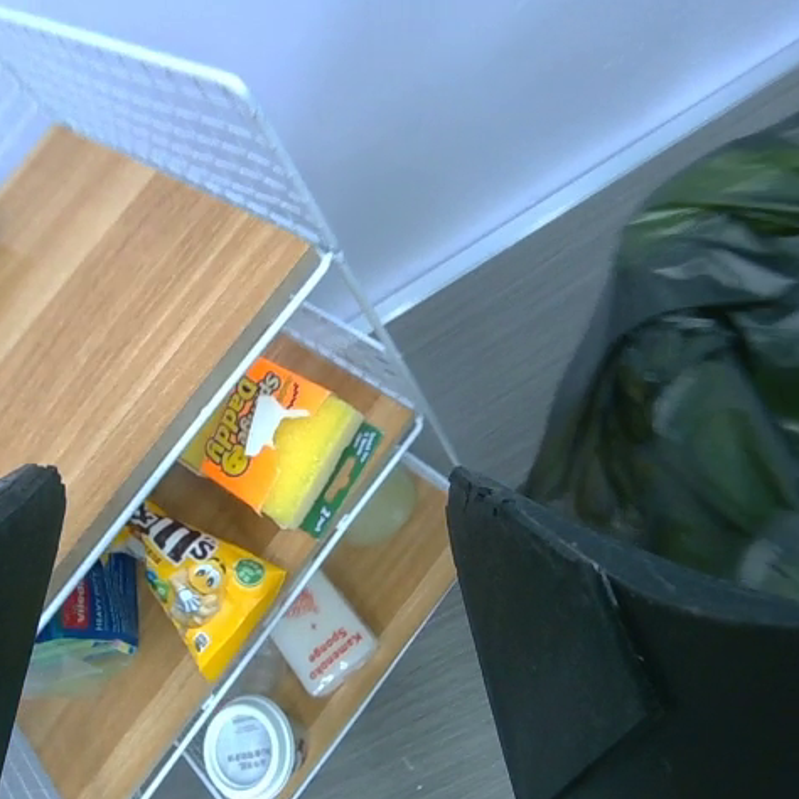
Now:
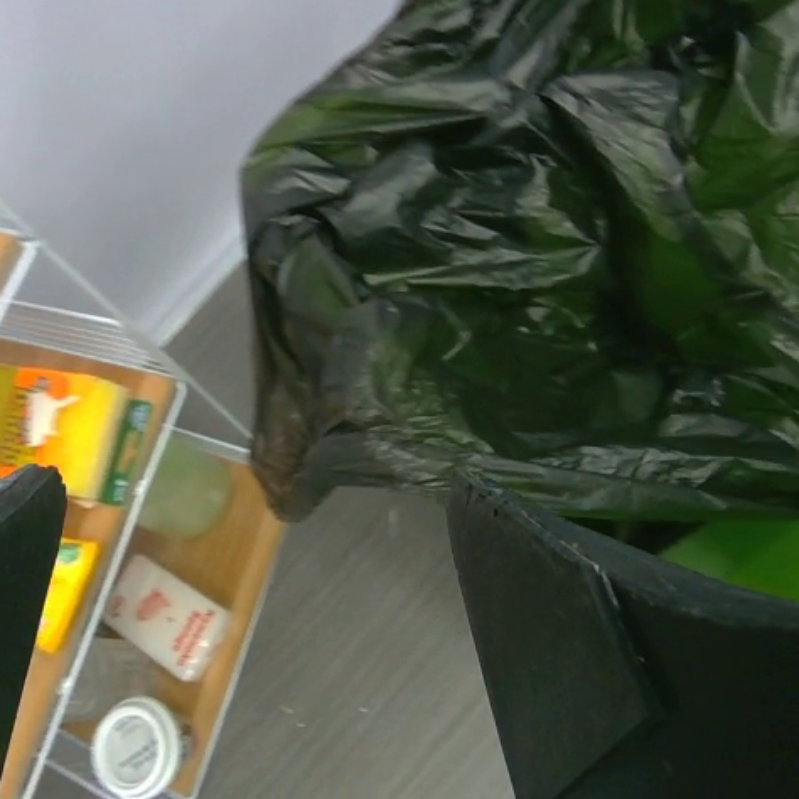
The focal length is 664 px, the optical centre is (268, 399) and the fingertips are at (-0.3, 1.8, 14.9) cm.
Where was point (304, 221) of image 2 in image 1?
[713, 331]
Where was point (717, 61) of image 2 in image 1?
out of view
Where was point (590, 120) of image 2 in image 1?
out of view
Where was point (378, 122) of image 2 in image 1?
out of view
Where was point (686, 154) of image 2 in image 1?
out of view
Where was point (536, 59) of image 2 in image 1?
out of view
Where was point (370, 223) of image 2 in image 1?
out of view
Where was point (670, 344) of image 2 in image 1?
out of view
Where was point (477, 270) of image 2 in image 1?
out of view
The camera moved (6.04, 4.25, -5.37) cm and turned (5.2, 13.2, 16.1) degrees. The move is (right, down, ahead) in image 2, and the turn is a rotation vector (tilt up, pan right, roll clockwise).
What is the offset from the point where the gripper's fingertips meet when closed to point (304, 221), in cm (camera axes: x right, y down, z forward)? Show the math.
Match in image 1: (713, 331)
Lens distortion: small
Without the rotation = (713, 331) rotated by (-5.2, -13.2, -16.1) degrees = (493, 309)
Parallax in x = 493 - 304 = 189 px
Pixels from centre = 493 - 268 = 225 px
Depth = (focal length · move right - pixels from centre · move ahead) / parallax = (664 · 6.04 - 225 · (-5.37)) / 189 = (4010.56 - (-1208.25)) / 189 = 5218.81 / 189 = 27.6 cm
Right of the camera = (x - centre x) · depth / focal length = (304 - 268) · 27.6 / 664 = 1.5 cm
Down from the camera = (y - centre y) · depth / focal length = (221 - 399) · 27.6 / 664 = -7.4 cm
Offset = (right, down, depth) - fingertips = (1.5, -7.4, 27.6) - (-0.3, 1.8, 14.9) = (1.8, -9.2, 12.7) cm
Would closing now pinch that exact spot? no
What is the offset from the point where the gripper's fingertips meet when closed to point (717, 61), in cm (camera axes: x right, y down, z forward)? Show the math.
Match in image 1: out of view, so can't triangulate
Estimated depth ≈ 25.8 cm
Right of the camera ≈ 17.7 cm
Down from the camera ≈ -13.3 cm
Offset = (right, down, depth) - fingertips = (17.7, -13.3, 25.8) - (-0.3, 1.8, 14.9) = (18.0, -15.1, 10.9) cm
Would closing now pinch that exact spot? no
